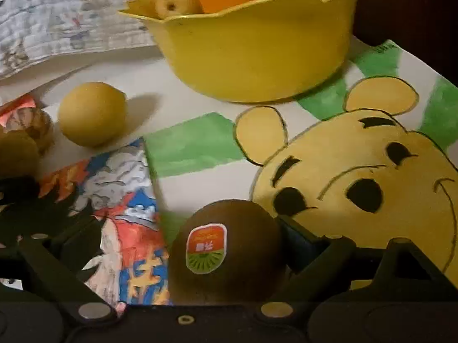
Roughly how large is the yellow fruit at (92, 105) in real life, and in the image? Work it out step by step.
True size: about 5.6 cm
Edge pixels: (92, 82), (92, 146)
Size in the image = 146 - 82 = 64 px
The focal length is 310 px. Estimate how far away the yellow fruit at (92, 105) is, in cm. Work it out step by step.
Distance from the camera = focal length * true size / size in the image = 310 * 5.6 / 64 = 27.1 cm
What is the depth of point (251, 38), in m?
0.183
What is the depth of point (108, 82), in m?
0.363
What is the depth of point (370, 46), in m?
0.251
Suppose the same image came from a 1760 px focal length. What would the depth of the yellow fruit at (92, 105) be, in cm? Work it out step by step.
Distance from the camera = focal length * true size / size in the image = 1760 * 5.6 / 64 = 154.0 cm
